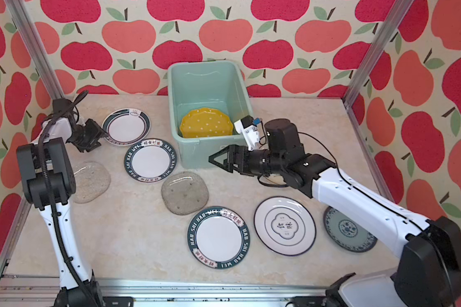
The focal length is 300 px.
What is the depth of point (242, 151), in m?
0.709
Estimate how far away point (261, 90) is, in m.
1.242
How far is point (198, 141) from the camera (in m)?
0.866
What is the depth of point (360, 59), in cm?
112.4
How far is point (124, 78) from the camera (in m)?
1.193
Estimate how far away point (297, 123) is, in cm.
116.1
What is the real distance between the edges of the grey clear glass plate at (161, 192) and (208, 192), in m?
0.149
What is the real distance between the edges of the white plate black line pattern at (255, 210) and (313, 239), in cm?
17.8
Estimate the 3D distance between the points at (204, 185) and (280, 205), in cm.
23.8
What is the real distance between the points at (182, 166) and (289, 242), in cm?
40.5
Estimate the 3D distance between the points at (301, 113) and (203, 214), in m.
0.582
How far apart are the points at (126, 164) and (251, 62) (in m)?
0.598
